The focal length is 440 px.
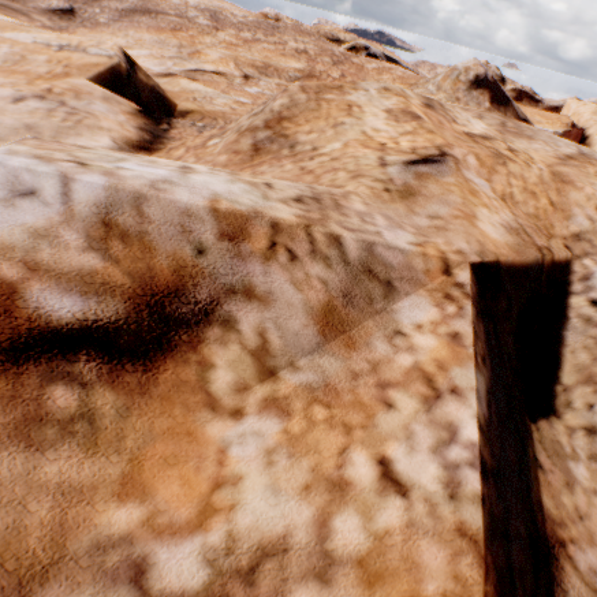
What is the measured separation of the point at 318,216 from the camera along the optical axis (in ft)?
13.0

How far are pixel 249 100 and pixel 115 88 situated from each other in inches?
269

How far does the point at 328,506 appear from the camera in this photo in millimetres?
2598

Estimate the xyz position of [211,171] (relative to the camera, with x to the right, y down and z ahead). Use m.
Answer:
(-0.84, -1.26, 4.28)

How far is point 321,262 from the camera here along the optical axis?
12.0 feet

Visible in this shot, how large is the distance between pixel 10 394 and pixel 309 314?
77.2 inches

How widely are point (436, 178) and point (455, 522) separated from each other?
157 inches

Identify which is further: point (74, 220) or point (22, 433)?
point (74, 220)

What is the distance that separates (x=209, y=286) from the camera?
132 inches

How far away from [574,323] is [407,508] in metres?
3.74

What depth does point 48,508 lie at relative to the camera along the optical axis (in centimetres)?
242

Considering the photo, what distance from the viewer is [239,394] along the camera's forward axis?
3.13m

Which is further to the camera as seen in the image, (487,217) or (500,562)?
(487,217)

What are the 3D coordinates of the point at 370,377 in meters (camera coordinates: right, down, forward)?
(0.54, 0.57, 3.19)

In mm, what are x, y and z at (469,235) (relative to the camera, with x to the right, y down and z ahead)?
(1807, -671, 4452)

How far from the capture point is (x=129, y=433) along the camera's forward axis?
9.01 feet

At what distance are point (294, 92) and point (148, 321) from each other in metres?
5.45

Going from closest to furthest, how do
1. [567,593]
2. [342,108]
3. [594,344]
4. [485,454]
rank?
[485,454] → [567,593] → [594,344] → [342,108]

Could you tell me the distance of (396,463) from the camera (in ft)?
8.92

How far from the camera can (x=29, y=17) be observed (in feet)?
48.9

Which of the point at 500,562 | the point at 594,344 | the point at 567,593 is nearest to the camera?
the point at 500,562

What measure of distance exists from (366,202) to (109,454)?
127 inches

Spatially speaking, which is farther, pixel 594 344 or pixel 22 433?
pixel 594 344
